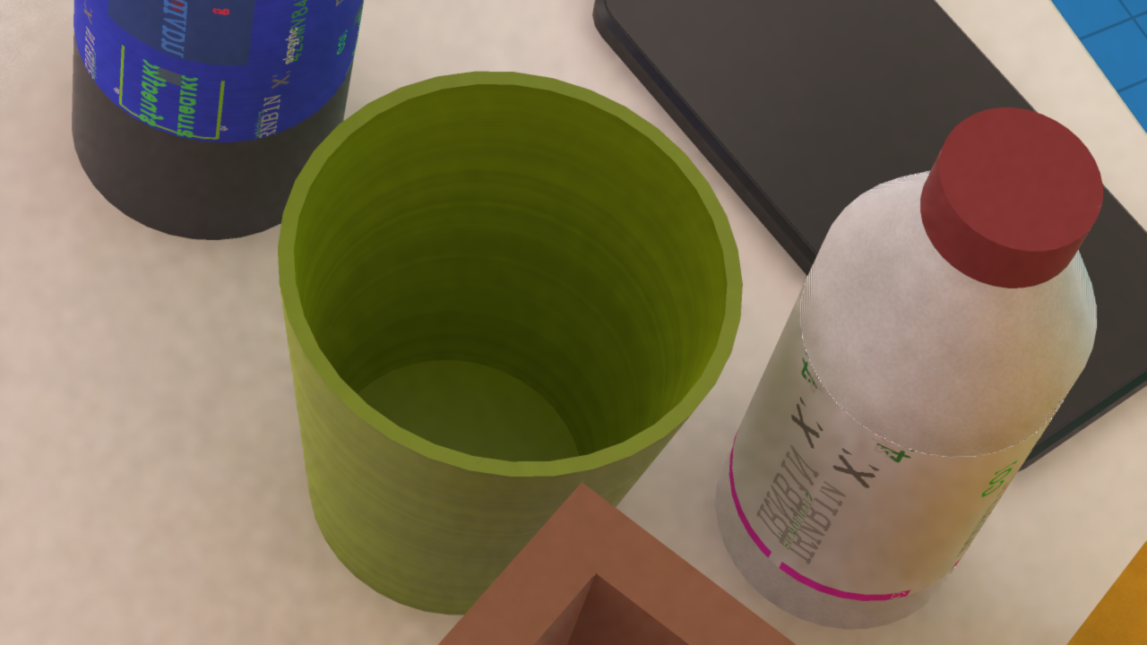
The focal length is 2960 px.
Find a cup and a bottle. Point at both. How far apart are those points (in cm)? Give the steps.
Cup: at (493, 320), depth ≈ 62.8 cm
Bottle: at (915, 374), depth ≈ 54.2 cm
Offset across the image ≈ 8.0 cm
Depth offset = 62.8 - 54.2 = 8.6 cm
Total distance = √(offset across the image² + depth offset²) = √(8.0² + 8.6²) = 11.7 cm
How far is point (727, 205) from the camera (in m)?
0.676
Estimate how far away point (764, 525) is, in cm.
61.0
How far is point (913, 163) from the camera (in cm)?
68.0
